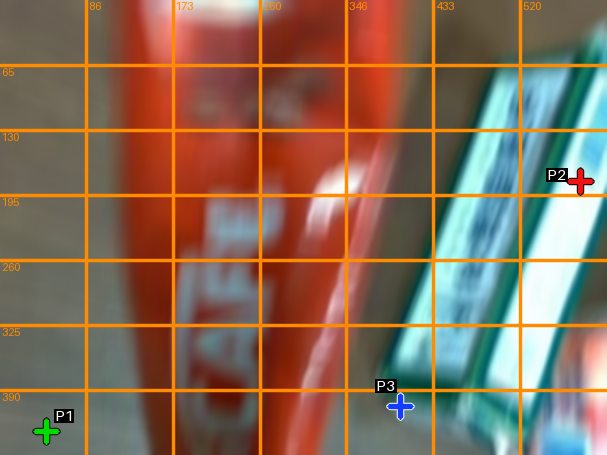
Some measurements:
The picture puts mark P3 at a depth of 19.6 centimetres.
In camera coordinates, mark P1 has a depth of 14.6 centimetres.
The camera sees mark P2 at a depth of 19.2 centimetres.
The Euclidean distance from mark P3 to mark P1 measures 8.7 centimetres.
